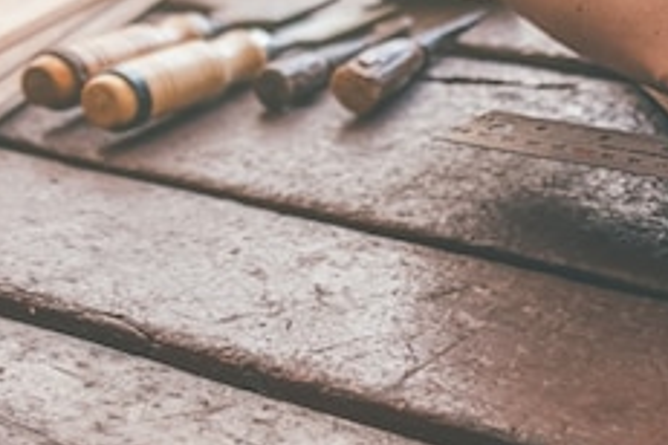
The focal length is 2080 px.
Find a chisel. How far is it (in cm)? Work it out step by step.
Location: (203, 67)
Edge pixels: (82, 111), (394, 7)
Size in the image = √((394 − 82)² + (111 − 7)²) = 329 px
Real size ≈ 13.1 cm
Depth = focal length × real size ÷ size in the image = 2080 × 13.1 ÷ 329 = 82.8 cm
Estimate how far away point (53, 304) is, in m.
0.68
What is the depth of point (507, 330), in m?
0.65
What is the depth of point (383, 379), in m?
0.62
